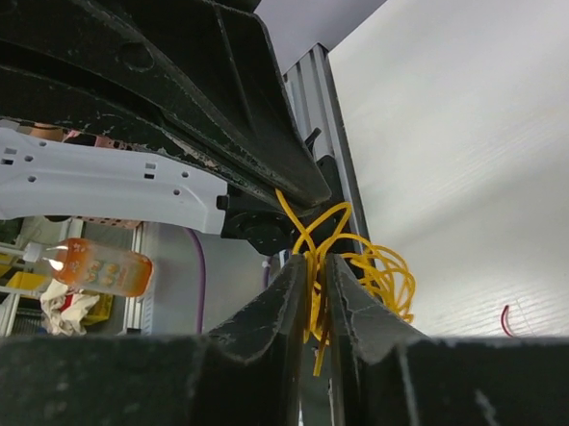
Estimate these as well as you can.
**is the spot at x=261, y=191 nearer to camera compared to the spot at x=478, y=188
Answer yes or no.**
Yes.

**is the spot at x=476, y=227 nearer to camera compared to the spot at x=38, y=11
Answer yes or no.**
No.

**is the spot at x=137, y=45 nearer to camera compared to the spot at x=459, y=62
Answer yes or no.**
Yes.

